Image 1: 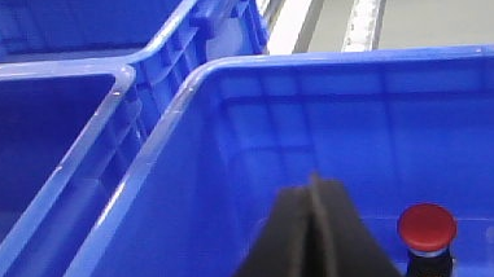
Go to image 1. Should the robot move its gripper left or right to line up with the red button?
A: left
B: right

B: right

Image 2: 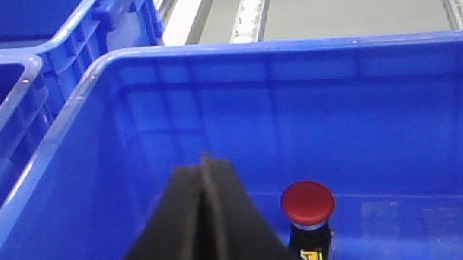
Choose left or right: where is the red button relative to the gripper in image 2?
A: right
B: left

A: right

